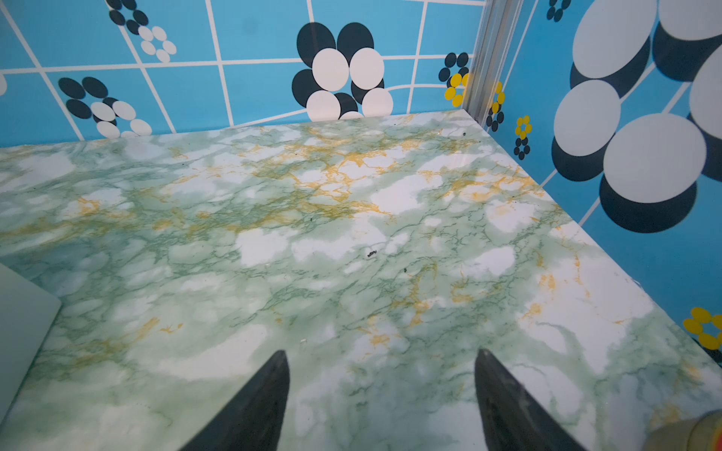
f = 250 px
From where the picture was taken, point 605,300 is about 20 cm away.
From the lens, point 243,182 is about 28 cm away.
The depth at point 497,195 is 28 cm.
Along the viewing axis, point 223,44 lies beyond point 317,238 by 11 cm.
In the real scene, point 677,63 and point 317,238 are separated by 34 cm, point to point.
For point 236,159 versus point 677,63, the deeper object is point 236,159.
